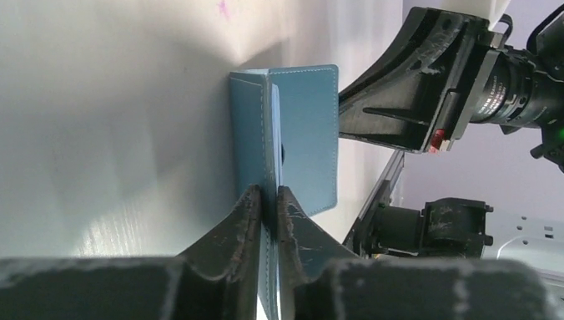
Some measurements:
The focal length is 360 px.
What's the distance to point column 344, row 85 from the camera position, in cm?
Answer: Point column 344, row 85 sits about 38.1cm away.
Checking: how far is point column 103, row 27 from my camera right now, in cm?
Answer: It's roughly 12.3cm from the lens.
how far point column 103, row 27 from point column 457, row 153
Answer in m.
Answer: About 0.784m.
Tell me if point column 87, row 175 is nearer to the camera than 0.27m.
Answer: Yes.
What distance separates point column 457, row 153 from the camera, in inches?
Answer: It's about 30.4in away.
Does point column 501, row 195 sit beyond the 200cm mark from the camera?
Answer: No.
